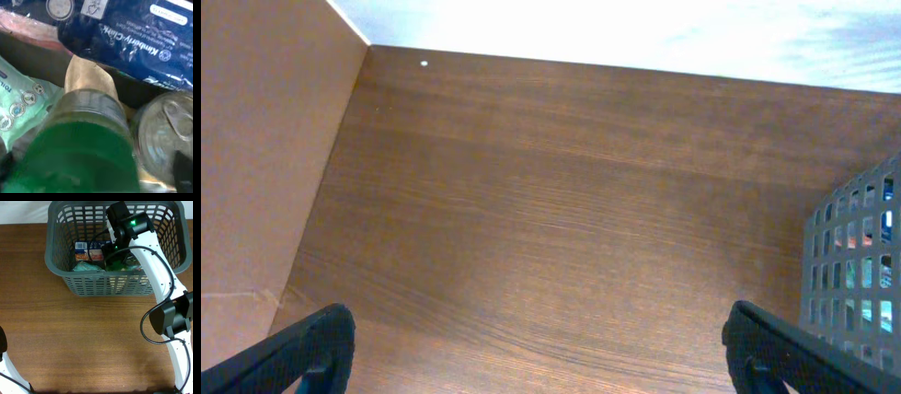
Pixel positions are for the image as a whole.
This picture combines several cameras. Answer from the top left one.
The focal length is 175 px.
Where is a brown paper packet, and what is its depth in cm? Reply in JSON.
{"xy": [89, 80], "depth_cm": 13.6}
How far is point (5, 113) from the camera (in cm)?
15.4
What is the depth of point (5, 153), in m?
0.211
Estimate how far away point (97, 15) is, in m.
0.125
